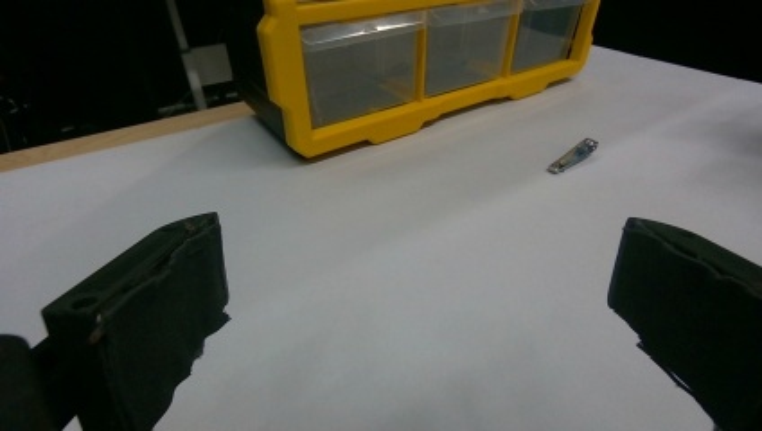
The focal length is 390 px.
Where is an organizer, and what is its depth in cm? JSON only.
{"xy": [356, 67], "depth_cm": 32.2}
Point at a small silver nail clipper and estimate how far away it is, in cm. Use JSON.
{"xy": [586, 148], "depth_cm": 32.8}
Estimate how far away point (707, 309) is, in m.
0.068
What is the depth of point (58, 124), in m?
1.460
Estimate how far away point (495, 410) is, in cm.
16.5
